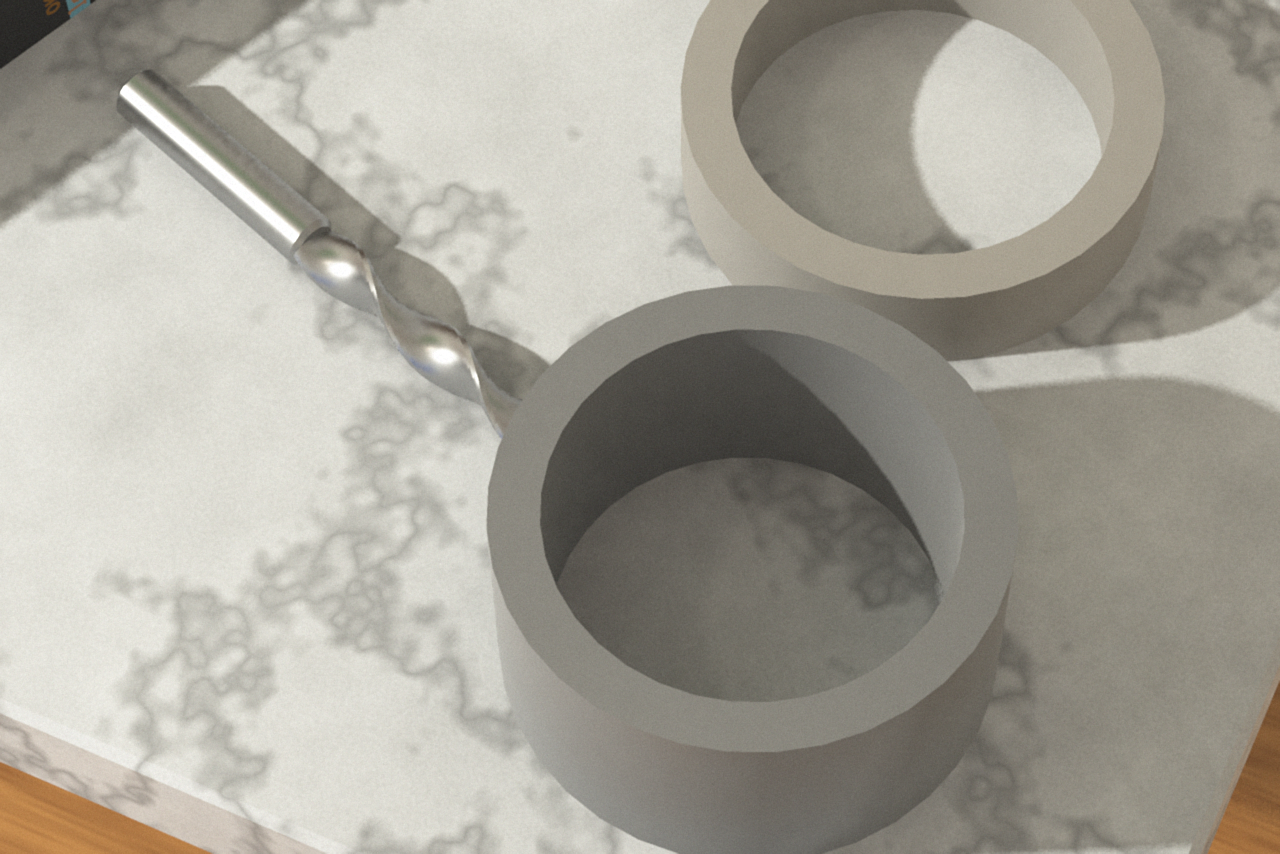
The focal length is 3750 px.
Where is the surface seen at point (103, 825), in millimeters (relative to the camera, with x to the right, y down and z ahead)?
(-195, 145, 1365)

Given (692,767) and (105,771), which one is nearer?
(692,767)

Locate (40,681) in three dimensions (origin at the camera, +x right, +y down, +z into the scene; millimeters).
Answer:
(-113, 48, 709)

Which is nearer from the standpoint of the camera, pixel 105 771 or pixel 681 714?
pixel 681 714

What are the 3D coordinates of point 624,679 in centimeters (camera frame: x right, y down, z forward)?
(-0.3, 4.4, 65.5)

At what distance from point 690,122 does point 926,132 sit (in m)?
0.056

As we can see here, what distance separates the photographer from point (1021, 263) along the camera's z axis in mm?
725

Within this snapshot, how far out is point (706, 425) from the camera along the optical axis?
2.359ft

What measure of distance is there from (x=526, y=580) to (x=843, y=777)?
0.066m

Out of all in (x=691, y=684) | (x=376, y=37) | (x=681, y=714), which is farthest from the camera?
(x=376, y=37)

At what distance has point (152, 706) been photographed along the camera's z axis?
706 millimetres

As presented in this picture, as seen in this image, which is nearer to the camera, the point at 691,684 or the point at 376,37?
the point at 691,684

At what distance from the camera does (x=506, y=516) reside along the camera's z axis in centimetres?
67.1

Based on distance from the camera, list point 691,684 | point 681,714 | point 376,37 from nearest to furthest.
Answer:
point 681,714
point 691,684
point 376,37

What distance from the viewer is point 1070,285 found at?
73.4 centimetres

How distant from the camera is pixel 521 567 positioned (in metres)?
0.666

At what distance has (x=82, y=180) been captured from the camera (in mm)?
766

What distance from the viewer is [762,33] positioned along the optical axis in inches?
30.07

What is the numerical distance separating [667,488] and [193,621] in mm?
95

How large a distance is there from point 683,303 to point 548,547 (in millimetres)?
52

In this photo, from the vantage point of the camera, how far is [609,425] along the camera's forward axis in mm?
700

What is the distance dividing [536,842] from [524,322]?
0.369 feet

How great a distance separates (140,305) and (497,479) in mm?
111
